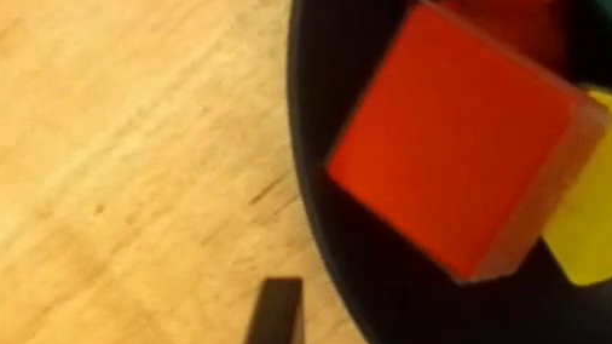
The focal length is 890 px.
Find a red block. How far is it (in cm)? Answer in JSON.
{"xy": [472, 133], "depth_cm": 15.5}
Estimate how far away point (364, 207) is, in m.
0.179
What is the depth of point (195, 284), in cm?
24.5
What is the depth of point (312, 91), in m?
0.165
